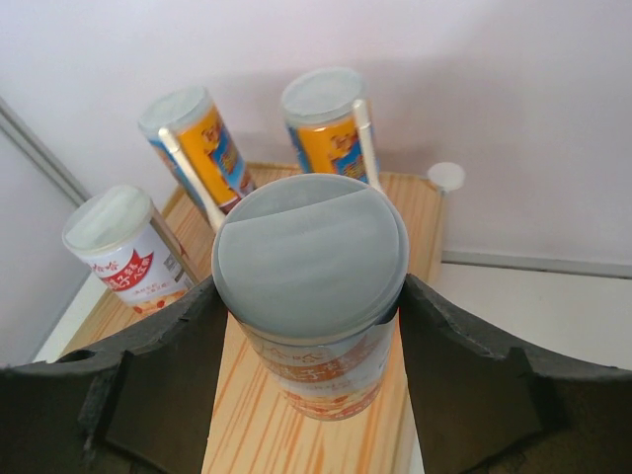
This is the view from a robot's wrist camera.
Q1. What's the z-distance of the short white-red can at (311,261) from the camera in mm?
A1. roughly 121 mm

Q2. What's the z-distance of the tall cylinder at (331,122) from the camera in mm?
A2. roughly 267 mm

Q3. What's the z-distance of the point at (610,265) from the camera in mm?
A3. roughly 635 mm

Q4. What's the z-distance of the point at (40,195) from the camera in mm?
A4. roughly 767 mm

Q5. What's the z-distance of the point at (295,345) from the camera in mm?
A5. roughly 116 mm

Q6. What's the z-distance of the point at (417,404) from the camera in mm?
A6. roughly 120 mm

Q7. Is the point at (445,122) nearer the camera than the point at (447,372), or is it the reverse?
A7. the point at (447,372)

